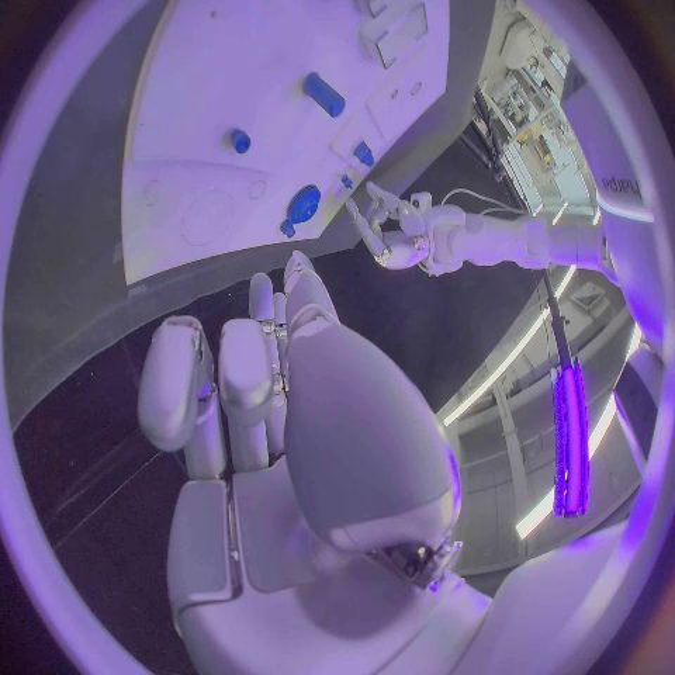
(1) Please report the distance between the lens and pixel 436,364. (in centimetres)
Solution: 103.1 centimeters.
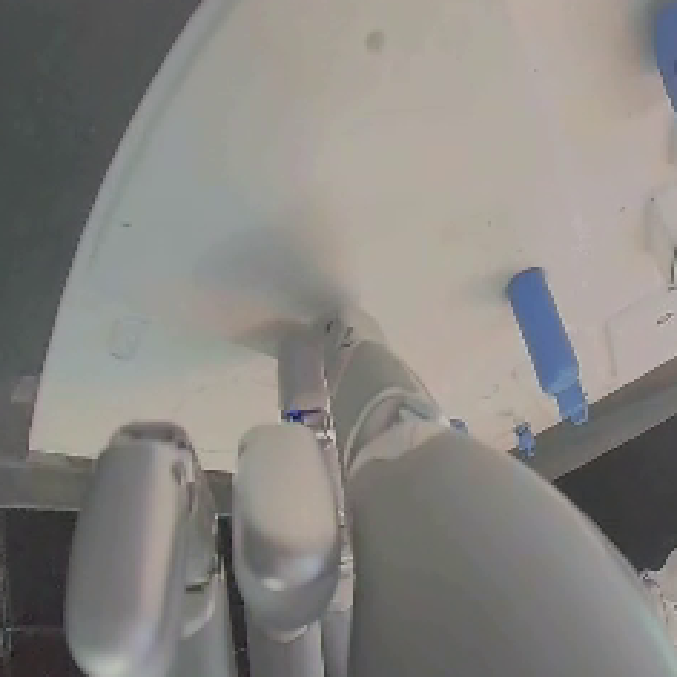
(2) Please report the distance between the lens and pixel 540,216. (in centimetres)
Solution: 13.1 centimeters.
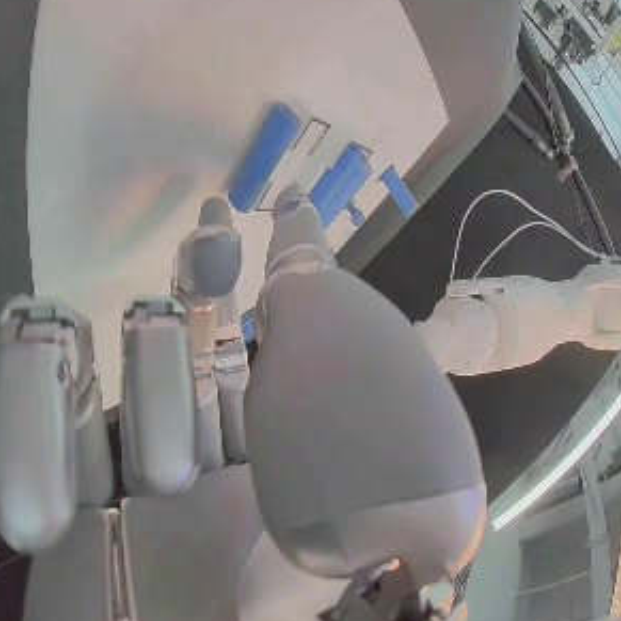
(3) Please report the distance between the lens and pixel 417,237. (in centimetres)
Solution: 74.2 centimeters.
